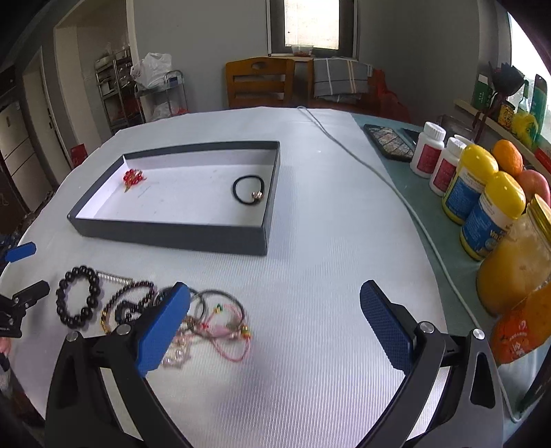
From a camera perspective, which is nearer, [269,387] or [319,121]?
[269,387]

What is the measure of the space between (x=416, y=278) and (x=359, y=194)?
13.3 centimetres

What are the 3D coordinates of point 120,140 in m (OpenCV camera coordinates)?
(-0.476, -0.265, 0.492)

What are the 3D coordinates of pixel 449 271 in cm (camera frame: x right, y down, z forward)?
(19.7, 5.0, 17.1)

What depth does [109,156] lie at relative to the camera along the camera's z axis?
0.41 meters

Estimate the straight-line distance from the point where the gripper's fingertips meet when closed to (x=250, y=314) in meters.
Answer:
0.05

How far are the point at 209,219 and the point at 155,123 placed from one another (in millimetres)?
546

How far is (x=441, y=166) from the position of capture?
237mm

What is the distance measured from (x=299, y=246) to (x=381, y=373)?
0.462ft

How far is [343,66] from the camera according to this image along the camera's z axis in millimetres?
822

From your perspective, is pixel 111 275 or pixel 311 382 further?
pixel 111 275

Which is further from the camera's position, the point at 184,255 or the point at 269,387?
the point at 184,255

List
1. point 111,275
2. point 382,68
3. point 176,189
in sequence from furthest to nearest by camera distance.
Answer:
point 382,68 > point 176,189 > point 111,275

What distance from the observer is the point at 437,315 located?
14.2cm

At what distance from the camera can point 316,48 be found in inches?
35.19

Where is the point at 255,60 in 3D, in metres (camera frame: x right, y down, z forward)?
(-0.103, -0.939, 0.932)

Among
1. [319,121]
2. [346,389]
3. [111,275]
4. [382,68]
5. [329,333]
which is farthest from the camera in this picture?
[382,68]

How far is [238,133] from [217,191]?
202mm

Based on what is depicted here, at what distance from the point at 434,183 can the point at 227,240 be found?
1.039 ft

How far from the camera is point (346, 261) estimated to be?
0.19 metres

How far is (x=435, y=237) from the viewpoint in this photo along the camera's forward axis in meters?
0.20

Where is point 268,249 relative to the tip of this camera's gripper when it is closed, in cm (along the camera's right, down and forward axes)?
(-0.5, -1.4, 7.7)

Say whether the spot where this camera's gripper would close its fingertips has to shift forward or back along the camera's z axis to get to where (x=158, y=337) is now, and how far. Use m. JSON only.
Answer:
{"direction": "back", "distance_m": 0.060}

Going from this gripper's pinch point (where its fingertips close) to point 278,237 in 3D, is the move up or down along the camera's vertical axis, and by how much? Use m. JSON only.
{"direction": "up", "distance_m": 0.025}

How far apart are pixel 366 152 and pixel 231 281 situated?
1.050 feet

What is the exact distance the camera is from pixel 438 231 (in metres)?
0.21

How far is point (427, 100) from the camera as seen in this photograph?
685mm
